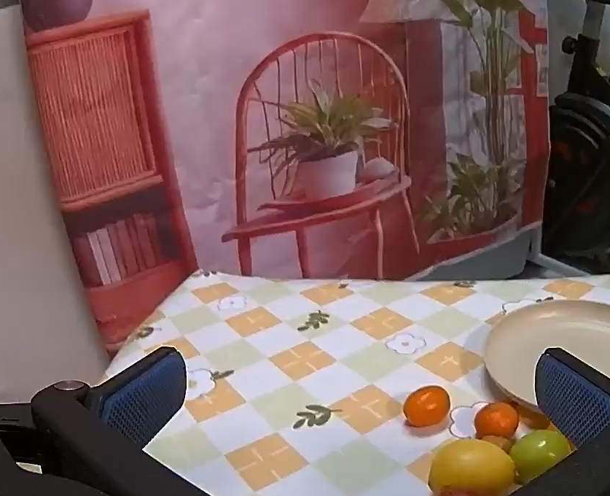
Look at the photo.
Operator: i need the depth for pixel (132, 465)
Answer in centimetres. Number only.
Robot: 7.5
Operator: Distance between pixel (358, 178) and pixel (574, 326) please
Answer in centimetres. Number only.
Robot: 67.6
Operator: Which is nearer in depth, pixel (574, 326) or pixel (114, 187)?
Robot: pixel (574, 326)
Operator: Not the pixel distance, the real one: how far is pixel (132, 465) from pixel (305, 208) (centimetres)? Number only.
Robot: 104.6
Operator: More than 200 cm between the camera and pixel (398, 287)? (yes/no)
Robot: no
Operator: Taking depth into account, what's the distance between pixel (105, 466) and pixel (114, 187) (centimetres)? Number only.
Robot: 89.3
